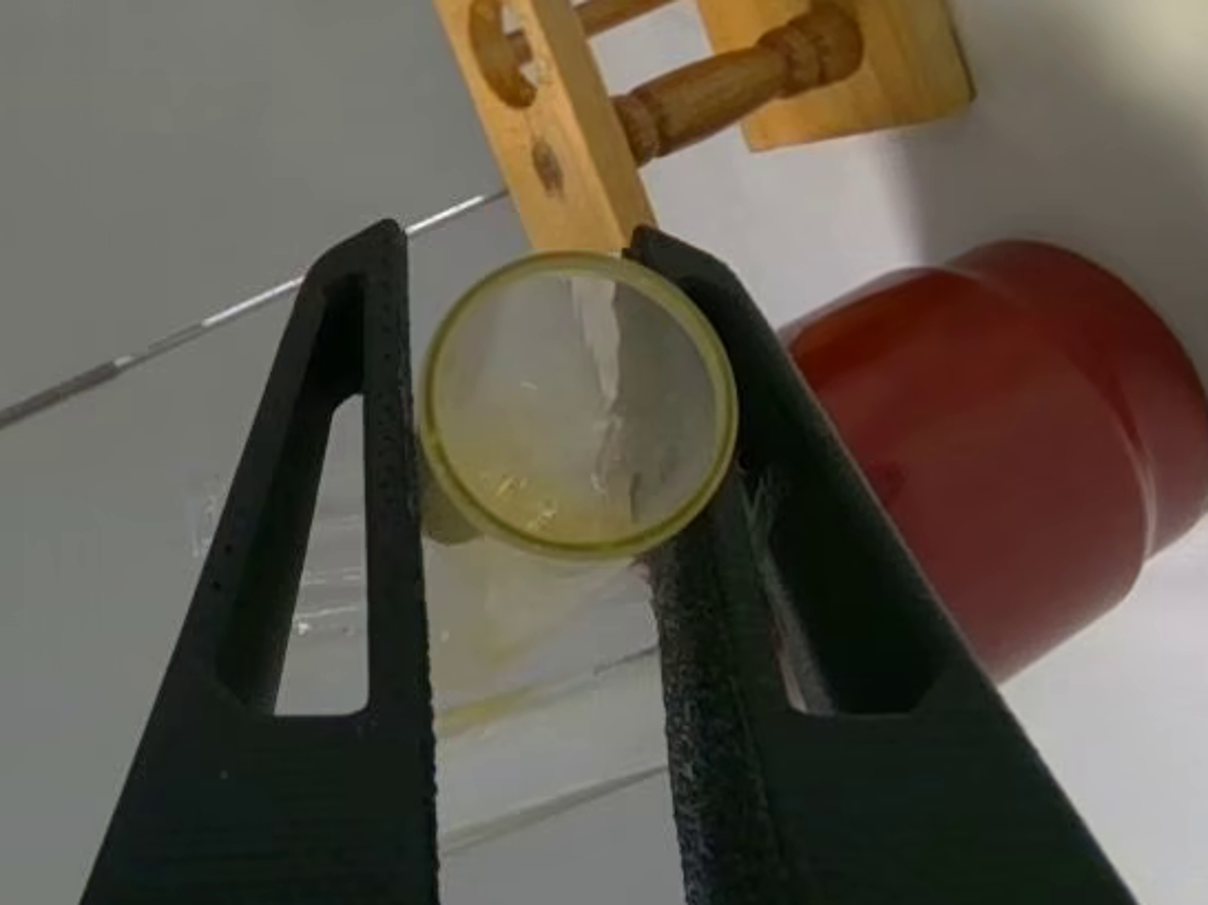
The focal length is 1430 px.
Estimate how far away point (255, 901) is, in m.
0.072
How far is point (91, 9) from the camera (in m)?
0.439
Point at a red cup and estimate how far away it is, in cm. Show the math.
Position in the image: (998, 372)
Endpoints: (934, 268), (1129, 584)
Apparent span = sqrt((1129 - 934)**2 + (584 - 268)**2) = 371 px
Real span ~ 6.7 cm
Distance from the camera = focal length * real span / apparent span = 1430 * 6.7 / 371 = 25.8 cm
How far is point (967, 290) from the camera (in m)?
0.270
